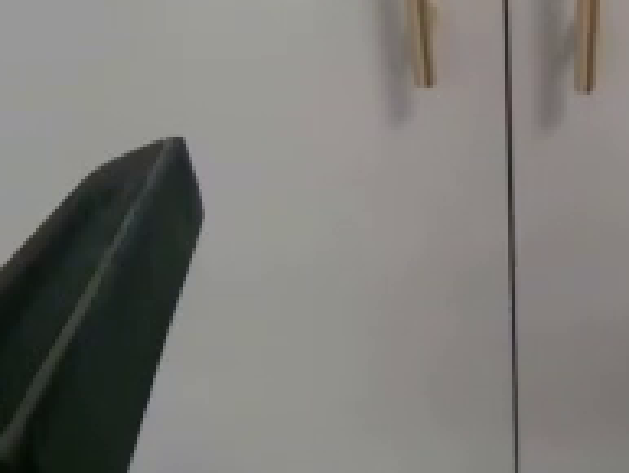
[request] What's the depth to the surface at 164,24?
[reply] 22 in
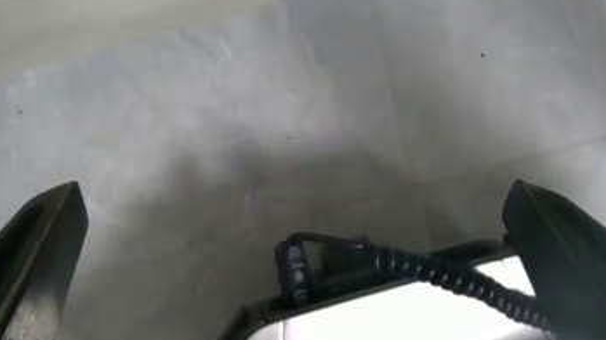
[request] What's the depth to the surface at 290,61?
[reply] 25 in
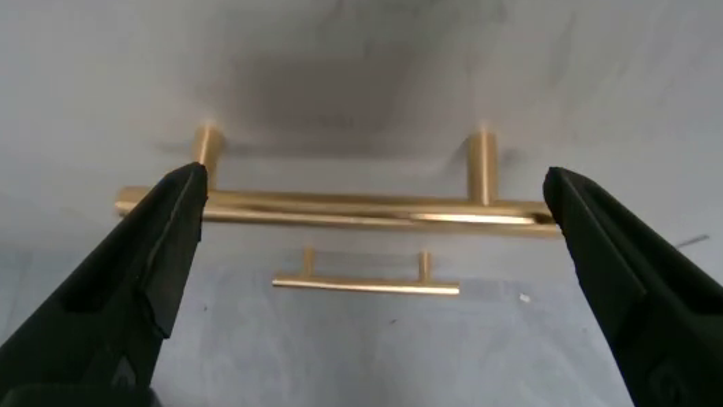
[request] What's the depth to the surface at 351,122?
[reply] 6 in
